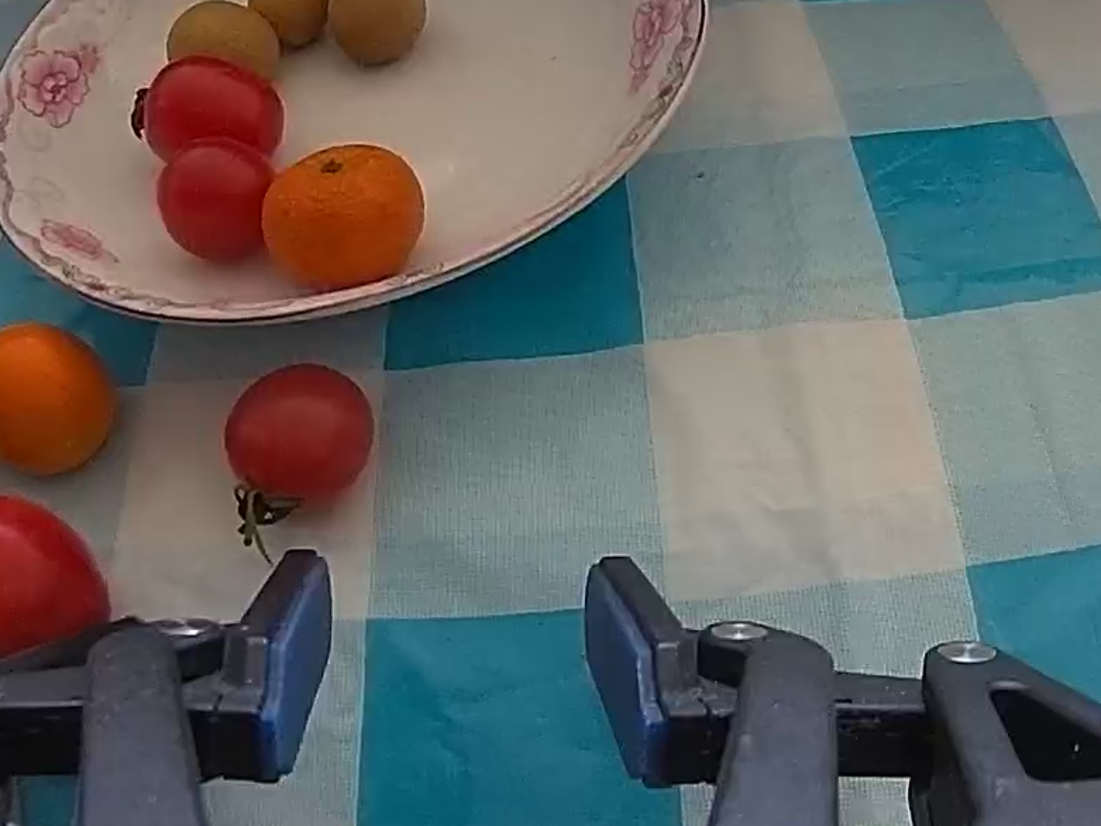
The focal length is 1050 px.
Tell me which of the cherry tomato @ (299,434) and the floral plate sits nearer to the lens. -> the cherry tomato
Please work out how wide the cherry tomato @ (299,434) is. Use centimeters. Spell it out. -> three centimetres
